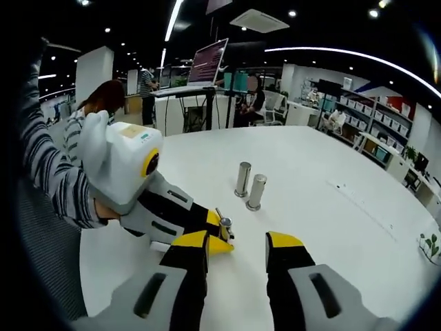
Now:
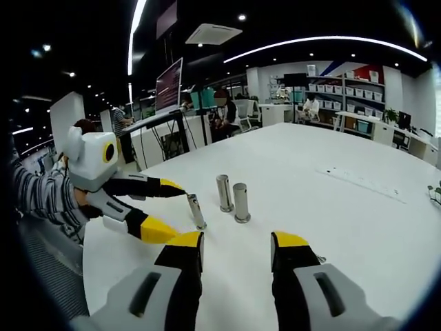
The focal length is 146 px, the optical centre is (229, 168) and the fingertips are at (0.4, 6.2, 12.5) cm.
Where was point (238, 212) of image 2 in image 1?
[251, 200]
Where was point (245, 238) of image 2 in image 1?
[253, 226]
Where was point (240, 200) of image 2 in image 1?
[256, 190]
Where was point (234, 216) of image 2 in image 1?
[246, 202]
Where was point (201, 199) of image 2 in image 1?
[217, 179]
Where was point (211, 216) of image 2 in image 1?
[223, 197]
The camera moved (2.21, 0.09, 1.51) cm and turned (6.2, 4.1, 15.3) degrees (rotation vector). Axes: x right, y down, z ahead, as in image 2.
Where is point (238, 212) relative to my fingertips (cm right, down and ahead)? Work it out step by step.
Same point in image 1: (251, 200)
Lens distortion: small
Corrected for the turn = (251, 200) rotated by (-6.2, -4.1, -15.3) degrees = (251, 211)
Disparity in x = 251 − 238 = 13 px
Pixels from centre = 251 − 229 = 22 px
Depth = (focal length × move right − pixels from centre × move ahead) / disparity = (146 × 2.21 − 22 × 1.51) / 13 = (322.66 − 33.22) / 13 = 289.44 / 13 = 22.3 cm
Right of the camera ≈ 1.5 cm
Down from the camera ≈ 6.9 cm
Offset = (right, down, depth) − fingertips = (1.5, 6.9, 22.3) − (0.4, 6.2, 12.5) = (1.1, 0.7, 9.8) cm
If I closed now, would that point be between the fingertips? no
